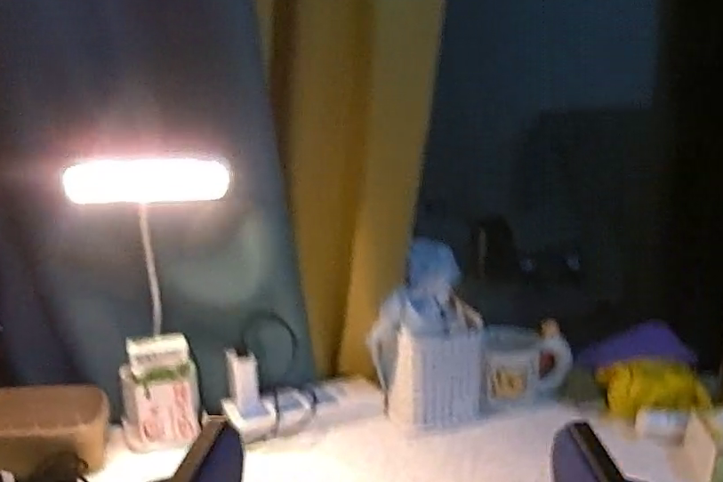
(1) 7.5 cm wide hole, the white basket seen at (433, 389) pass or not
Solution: nope
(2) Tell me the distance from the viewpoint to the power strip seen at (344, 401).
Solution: Estimated at 64.2 cm.
